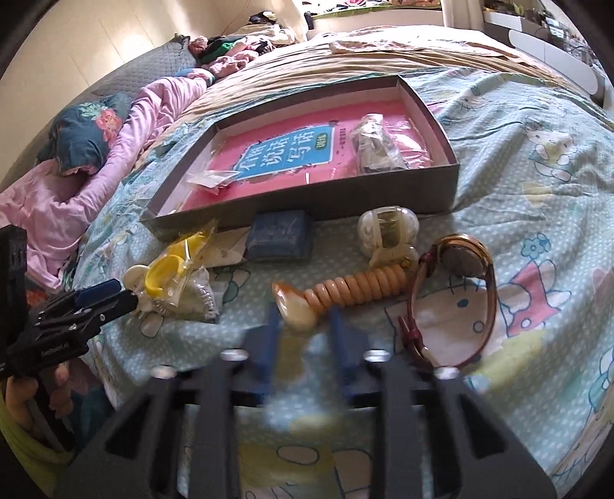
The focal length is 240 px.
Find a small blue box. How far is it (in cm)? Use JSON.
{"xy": [280, 234], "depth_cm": 15.5}
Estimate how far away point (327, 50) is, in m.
0.672
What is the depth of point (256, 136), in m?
0.313
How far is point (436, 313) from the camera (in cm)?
11.1
